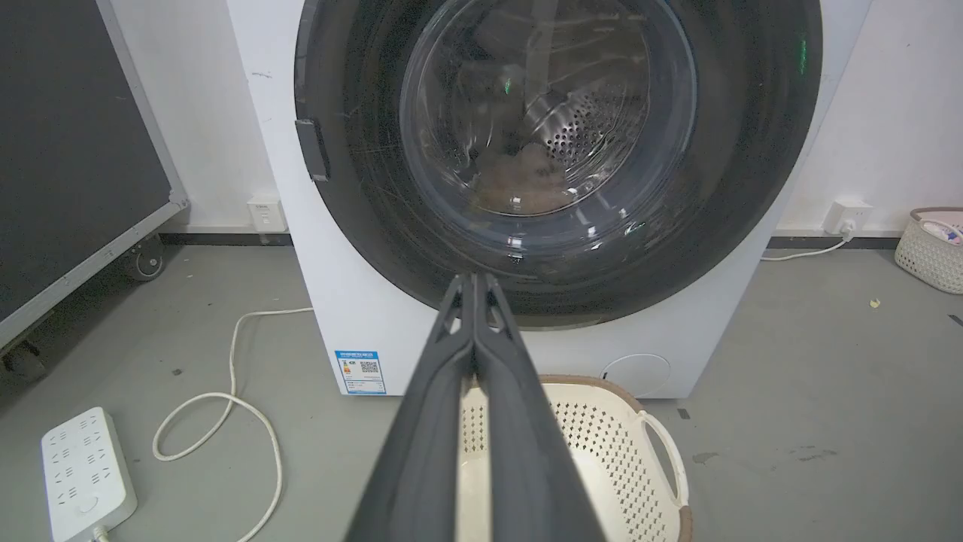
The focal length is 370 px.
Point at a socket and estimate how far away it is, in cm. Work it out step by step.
Position in the image: (847, 209)
Endpoints: (826, 217), (868, 217)
Size in pixels = 868 - 826 = 42 px
Physical size ≈ 11.1 cm
Distance from the camera = focal length · physical size / size in pixels = 370 · 11.1 / 42 = 97.8 cm
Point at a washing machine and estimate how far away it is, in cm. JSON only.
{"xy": [557, 144], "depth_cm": 43.2}
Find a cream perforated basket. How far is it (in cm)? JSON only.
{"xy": [643, 513], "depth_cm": 44.9}
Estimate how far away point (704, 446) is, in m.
0.596
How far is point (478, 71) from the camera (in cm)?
38.8
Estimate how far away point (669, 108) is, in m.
0.384
